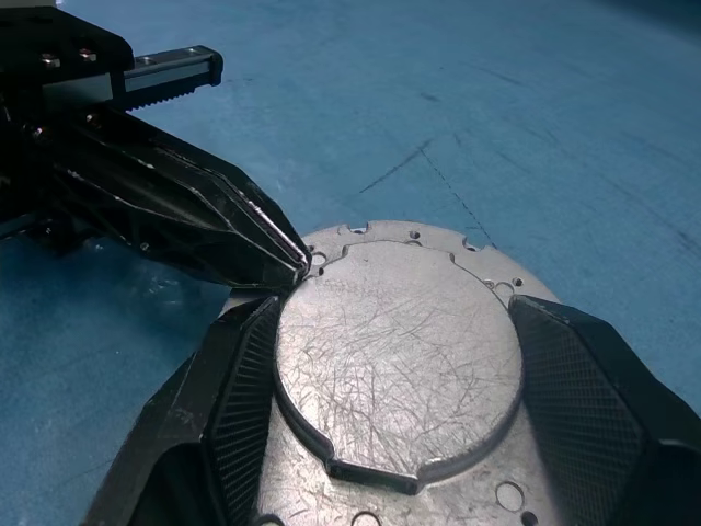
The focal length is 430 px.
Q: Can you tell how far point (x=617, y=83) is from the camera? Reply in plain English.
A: Around 264 millimetres.
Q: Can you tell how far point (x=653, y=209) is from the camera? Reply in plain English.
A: Around 193 millimetres.
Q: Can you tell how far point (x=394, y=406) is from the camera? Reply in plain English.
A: Around 85 millimetres.
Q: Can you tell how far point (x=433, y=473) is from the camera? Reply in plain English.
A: Around 77 millimetres.
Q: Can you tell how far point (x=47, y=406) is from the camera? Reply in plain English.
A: Around 119 millimetres.
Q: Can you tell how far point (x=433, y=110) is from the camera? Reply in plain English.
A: Around 228 millimetres.
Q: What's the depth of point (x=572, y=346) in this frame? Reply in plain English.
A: Roughly 79 millimetres.
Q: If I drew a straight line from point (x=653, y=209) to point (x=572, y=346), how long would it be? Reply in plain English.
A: It's about 155 millimetres.
